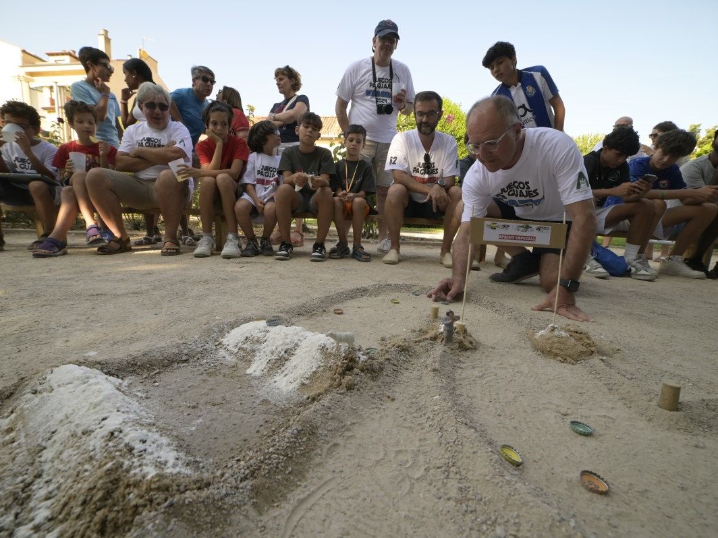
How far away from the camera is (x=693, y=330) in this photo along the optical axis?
7.24 ft

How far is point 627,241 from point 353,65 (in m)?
3.70

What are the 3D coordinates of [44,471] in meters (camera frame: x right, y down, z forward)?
(-0.72, 0.46, 0.83)

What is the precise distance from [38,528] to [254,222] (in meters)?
3.94

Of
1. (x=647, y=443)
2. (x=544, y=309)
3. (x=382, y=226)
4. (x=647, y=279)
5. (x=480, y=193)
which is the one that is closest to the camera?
(x=647, y=443)

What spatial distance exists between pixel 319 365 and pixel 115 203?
3772 mm

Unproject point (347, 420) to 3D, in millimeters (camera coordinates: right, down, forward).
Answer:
(-35, 463, 1129)

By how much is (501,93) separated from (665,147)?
5.73 feet

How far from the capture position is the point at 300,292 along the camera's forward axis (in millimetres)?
2538

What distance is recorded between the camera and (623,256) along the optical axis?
4172 mm

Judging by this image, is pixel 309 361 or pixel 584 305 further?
pixel 584 305

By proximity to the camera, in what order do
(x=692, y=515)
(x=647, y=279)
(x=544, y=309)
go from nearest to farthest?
1. (x=692, y=515)
2. (x=544, y=309)
3. (x=647, y=279)

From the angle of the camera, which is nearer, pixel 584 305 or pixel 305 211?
pixel 584 305

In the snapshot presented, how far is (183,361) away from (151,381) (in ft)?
0.58

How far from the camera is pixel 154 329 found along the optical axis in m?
1.81

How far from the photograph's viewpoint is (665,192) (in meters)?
3.94

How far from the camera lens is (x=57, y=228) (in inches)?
152

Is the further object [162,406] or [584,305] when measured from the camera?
[584,305]

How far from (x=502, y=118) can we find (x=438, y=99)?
194 cm

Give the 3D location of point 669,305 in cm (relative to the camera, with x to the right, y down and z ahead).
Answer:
(226, 27, 273)

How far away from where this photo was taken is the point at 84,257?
3745 millimetres

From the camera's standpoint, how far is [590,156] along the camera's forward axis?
3846 millimetres

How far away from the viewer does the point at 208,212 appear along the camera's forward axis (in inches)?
160
